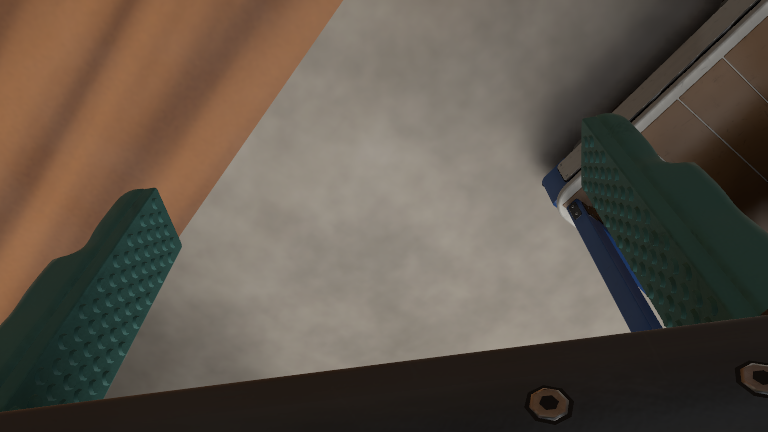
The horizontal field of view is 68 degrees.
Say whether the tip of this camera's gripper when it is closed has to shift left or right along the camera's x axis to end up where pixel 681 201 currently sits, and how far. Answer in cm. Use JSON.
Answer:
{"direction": "right", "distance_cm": 5.8}

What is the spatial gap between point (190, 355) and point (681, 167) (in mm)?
1507

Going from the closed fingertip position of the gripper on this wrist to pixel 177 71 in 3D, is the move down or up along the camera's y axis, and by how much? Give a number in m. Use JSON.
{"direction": "up", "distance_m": 0.073}

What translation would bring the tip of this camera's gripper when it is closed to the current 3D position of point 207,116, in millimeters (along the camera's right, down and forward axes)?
(-99, -50, 181)

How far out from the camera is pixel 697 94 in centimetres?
94.0

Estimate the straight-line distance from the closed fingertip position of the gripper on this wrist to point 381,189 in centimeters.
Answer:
105.6

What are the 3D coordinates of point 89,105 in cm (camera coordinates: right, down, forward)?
(-17.0, -6.4, 32.9)

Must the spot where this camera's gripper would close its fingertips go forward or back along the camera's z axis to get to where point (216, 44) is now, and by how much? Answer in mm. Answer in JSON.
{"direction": "forward", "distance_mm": 159}

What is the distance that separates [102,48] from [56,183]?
0.098 metres

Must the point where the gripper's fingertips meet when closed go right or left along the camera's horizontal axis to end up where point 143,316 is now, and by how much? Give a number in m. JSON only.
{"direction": "left", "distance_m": 0.053}

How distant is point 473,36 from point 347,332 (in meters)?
0.770

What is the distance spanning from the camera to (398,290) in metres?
1.353

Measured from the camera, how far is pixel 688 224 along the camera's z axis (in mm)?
98

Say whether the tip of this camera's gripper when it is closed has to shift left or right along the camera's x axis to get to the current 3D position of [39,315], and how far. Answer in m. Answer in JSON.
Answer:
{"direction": "left", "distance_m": 0.062}

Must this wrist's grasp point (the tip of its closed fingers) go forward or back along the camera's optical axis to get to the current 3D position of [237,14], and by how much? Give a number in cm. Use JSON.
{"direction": "forward", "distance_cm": 15.0}

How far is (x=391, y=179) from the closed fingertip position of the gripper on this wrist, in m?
1.045

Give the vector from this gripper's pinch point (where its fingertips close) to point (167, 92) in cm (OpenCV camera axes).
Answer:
(-11.9, -6.2, 17.3)

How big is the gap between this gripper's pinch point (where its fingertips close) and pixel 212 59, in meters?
0.202

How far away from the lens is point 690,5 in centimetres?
101.1

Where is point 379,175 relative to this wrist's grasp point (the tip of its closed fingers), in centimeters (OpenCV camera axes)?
(-0.5, -7.6, 103.7)
